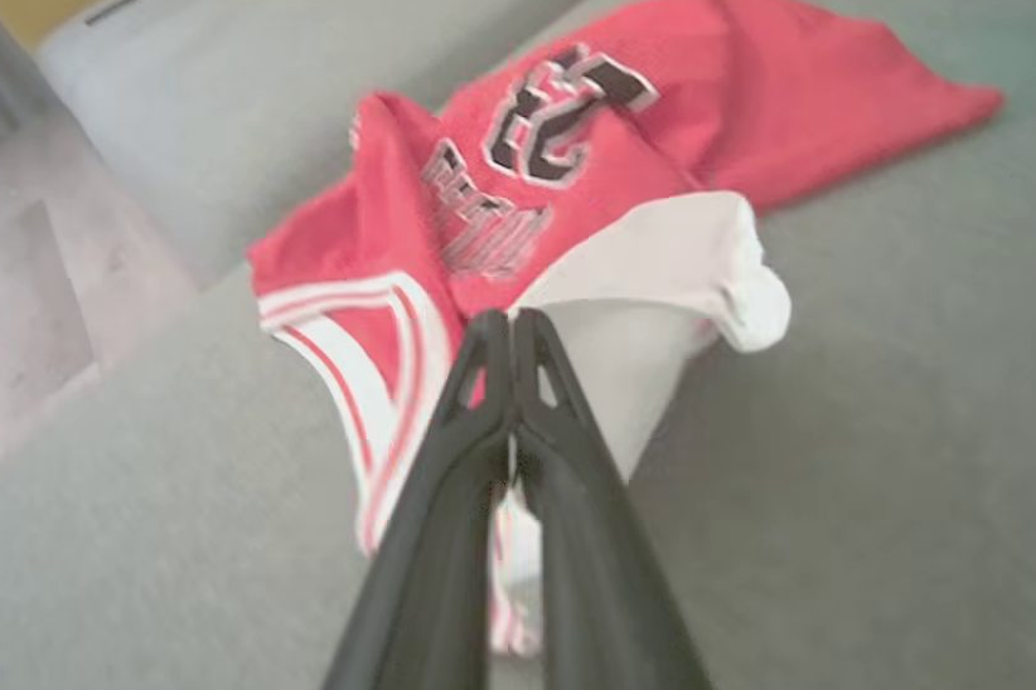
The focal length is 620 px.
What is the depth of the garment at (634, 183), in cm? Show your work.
Actual size ≈ 31.9 cm
Edge pixels: (305, 358), (899, 43)
Size in the image = √((899 - 305)² + (358 - 43)²) = 672 px
Depth = focal length × actual size / size in the image = 620 × 31.9 / 672 = 29.4 cm
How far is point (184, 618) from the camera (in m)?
0.215
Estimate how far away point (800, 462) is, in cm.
18.5
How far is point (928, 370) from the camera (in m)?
0.193
